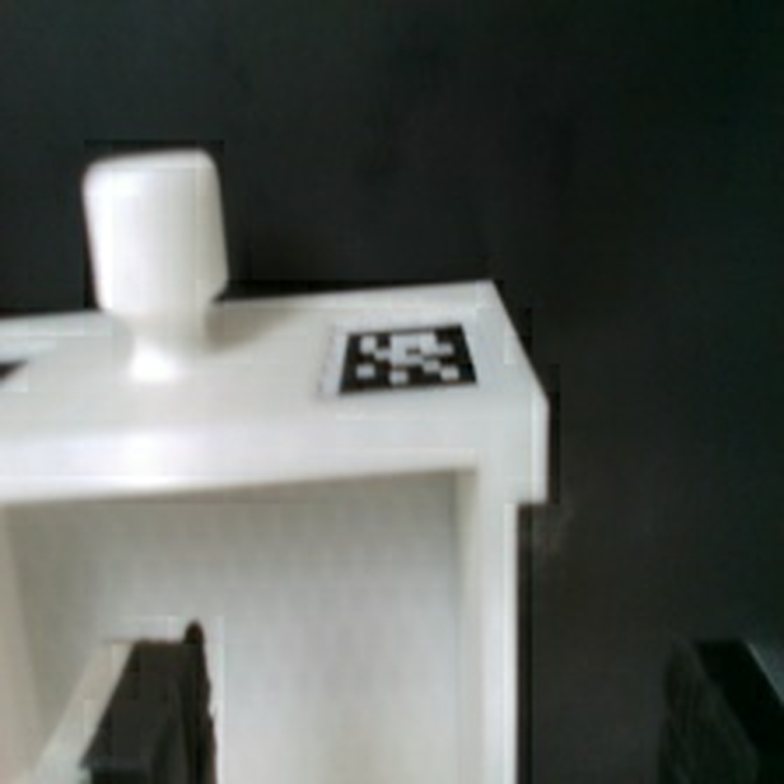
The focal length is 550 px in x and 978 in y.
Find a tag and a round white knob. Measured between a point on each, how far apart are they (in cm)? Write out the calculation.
Tag: at (411, 355), depth ≈ 8.5 cm
Round white knob: at (152, 253), depth ≈ 8.0 cm
Difference across the image ≈ 3.8 cm
Depth difference = 8.5 − 8.0 = 0.5 cm
Total distance = √(difference across the image² + depth difference²) = √(3.8² + 0.5²) = 3.8 cm
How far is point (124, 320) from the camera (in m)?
0.082
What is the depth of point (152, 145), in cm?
10.7
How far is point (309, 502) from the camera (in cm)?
11.9
